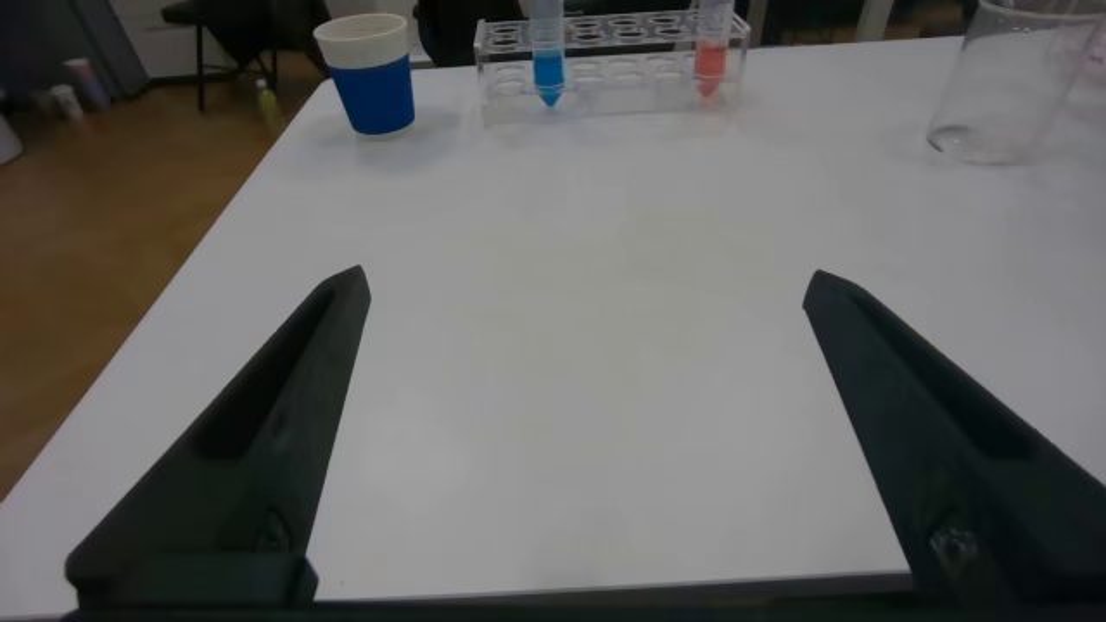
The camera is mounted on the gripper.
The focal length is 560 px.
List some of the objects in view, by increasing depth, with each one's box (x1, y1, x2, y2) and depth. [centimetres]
- clear plastic cup: [926, 0, 1106, 164]; 37.1 cm
- blue and white paper cup: [315, 14, 415, 136]; 45.2 cm
- test tube with red liquid: [693, 0, 733, 98]; 48.3 cm
- test tube with blue liquid: [529, 0, 565, 107]; 48.9 cm
- clear plastic test tube rack: [474, 10, 750, 126]; 55.8 cm
- yellow bottle: [256, 78, 285, 136]; 214.5 cm

